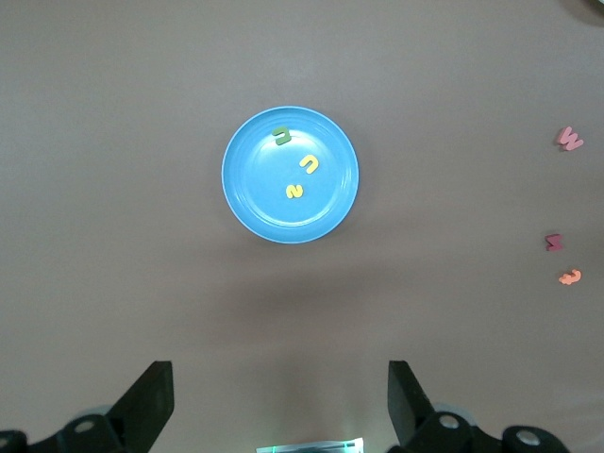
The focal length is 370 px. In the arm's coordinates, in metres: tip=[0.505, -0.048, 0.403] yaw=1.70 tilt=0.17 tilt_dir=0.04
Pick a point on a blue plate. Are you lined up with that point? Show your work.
Blue plate: at (290, 200)
Spot straight below the gripper: (301, 205)
Error right in the picture ≈ -0.018 m
Error up in the picture ≈ 0.007 m
Picture right, in the arm's axes = (cos(yaw), sin(yaw)) = (cos(1.70), sin(1.70)) = (-0.129, 0.992)
Picture up, in the arm's axes = (-sin(yaw), cos(yaw)) = (-0.992, -0.129)
Move = error right * picture right + error up * picture up = -0.018 * (-0.129, 0.992) + 0.007 * (-0.992, -0.129) = (-0.005, -0.019) m
Goal = tip + move = (0.505, -0.048) + (-0.005, -0.019) = (0.500, -0.067) m
Length of the move = sqrt((-0.005)^2 + (-0.019)^2) = 0.01965 m
Lined up (within 0.02 m)? 0.01965 < 0.02, so yes
